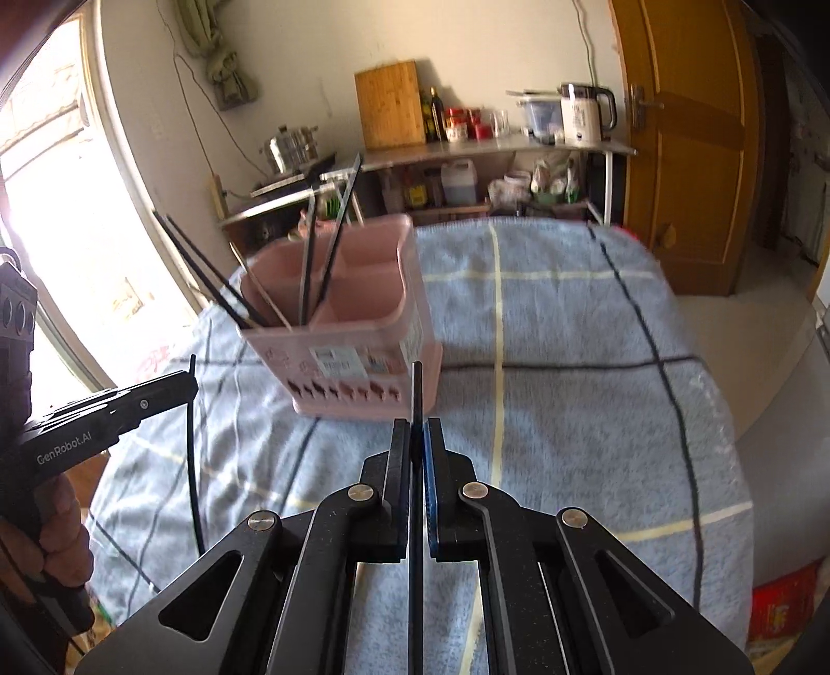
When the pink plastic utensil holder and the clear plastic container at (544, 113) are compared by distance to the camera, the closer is the pink plastic utensil holder.
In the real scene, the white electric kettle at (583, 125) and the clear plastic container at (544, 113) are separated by 0.256 m, point to point.
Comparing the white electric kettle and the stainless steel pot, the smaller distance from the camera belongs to the white electric kettle.
